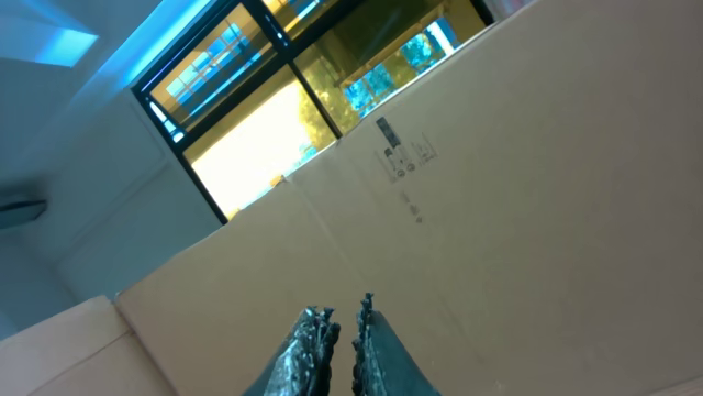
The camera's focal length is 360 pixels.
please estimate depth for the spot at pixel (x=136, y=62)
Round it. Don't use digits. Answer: two hundred sixty-six centimetres
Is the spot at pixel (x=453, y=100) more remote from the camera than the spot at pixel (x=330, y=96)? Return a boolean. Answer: false
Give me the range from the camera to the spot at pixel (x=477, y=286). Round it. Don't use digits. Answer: seventy-three centimetres
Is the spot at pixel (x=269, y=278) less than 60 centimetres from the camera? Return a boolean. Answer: false
